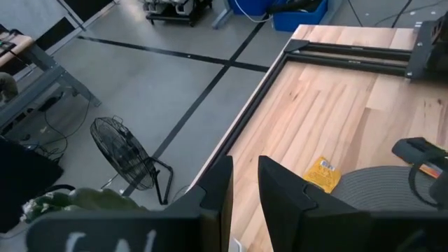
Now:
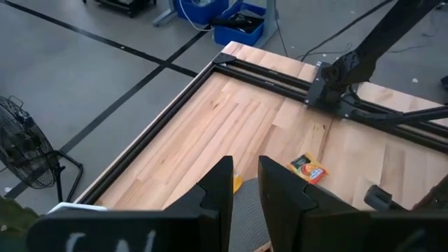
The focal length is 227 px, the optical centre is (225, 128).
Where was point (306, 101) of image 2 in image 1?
[409, 73]
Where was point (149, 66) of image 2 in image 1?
[215, 68]
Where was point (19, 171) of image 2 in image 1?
[127, 176]
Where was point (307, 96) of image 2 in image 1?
[408, 67]
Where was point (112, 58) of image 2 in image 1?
[181, 68]
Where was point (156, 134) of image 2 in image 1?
[240, 134]
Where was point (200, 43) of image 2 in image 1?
[261, 35]
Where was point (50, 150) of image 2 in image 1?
[146, 157]
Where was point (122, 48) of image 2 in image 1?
[189, 57]
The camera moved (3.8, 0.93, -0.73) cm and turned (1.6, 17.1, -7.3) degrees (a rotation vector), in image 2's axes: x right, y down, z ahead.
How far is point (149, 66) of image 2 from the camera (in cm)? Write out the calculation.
In image 1: (215, 68)
Lens distortion: small
Without the rotation = (215, 68) rotated by (-1.6, -17.1, 7.3) degrees = (153, 66)
Shift in x = 153 − 149 = 4 px, too small to triangulate
Depth by eye ≈ 215.0 cm
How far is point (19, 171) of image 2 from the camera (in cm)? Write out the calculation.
In image 1: (127, 176)
Lens distortion: small
Without the rotation = (127, 176) rotated by (-1.6, -17.1, 7.3) degrees = (23, 173)
Shift in x = 23 − 19 = 4 px, too small to triangulate
Depth by eye ≈ 116.2 cm
